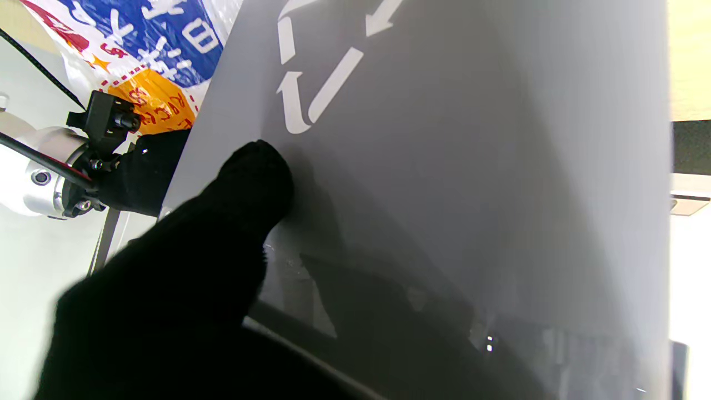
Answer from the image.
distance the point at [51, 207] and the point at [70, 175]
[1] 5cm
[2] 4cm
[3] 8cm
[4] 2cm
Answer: 2
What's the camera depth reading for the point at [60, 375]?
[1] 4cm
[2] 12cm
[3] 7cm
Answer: 1
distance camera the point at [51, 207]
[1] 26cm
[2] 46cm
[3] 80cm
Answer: 1
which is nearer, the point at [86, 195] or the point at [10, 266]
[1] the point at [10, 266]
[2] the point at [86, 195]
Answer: 2
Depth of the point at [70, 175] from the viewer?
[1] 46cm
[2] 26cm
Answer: 2
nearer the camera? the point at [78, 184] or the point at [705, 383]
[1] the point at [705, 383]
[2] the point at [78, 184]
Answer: 2
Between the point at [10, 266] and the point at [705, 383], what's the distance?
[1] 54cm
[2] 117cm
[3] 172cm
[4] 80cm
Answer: 2
